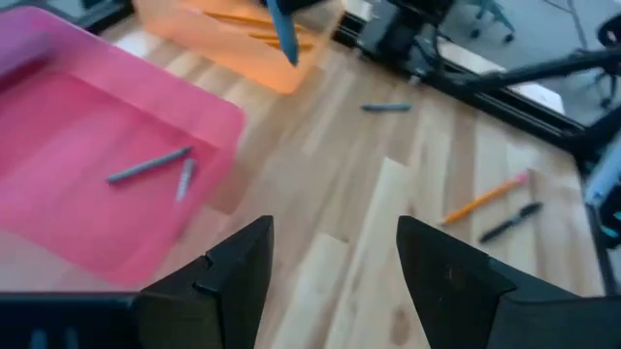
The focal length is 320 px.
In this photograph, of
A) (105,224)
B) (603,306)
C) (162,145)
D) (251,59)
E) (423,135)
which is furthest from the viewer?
(423,135)

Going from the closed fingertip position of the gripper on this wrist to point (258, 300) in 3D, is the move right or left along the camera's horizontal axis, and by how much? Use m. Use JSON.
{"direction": "left", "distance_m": 0.025}

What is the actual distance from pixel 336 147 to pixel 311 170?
53mm

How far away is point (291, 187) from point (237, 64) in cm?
19.8

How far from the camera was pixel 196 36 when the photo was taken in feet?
1.372

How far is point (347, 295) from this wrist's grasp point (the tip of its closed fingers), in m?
0.220

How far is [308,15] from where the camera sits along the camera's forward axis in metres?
0.546

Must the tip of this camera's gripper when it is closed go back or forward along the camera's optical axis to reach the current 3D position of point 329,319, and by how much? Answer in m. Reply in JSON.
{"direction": "forward", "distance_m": 0.179}

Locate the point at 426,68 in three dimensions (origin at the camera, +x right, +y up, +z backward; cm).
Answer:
(19.1, 18.4, -52.6)

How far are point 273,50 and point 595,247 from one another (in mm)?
509

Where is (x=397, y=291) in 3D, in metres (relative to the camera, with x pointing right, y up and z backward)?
(0.087, -0.117, -0.321)

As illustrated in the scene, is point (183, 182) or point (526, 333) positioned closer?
point (526, 333)

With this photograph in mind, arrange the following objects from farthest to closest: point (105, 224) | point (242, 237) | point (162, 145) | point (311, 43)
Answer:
point (311, 43) > point (162, 145) > point (105, 224) > point (242, 237)

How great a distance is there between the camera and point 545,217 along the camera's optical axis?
17.14 inches

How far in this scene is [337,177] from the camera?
1.254 ft

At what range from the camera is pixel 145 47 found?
16.48 inches

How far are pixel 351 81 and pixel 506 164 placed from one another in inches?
10.67

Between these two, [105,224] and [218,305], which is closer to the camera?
[218,305]

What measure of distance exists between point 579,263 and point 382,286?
28.9cm

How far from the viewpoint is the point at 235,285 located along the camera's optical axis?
6.6cm

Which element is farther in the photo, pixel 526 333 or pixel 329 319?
pixel 329 319

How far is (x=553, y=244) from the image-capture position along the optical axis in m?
0.411

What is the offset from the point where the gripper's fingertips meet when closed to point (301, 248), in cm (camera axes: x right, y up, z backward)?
(-2.2, -5.4, -21.1)

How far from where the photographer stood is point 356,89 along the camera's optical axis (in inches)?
19.13

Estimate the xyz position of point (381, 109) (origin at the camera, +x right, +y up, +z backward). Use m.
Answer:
(0.104, 0.103, -0.475)

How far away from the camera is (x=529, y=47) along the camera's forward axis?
2417 millimetres

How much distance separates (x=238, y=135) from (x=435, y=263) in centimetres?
27.4
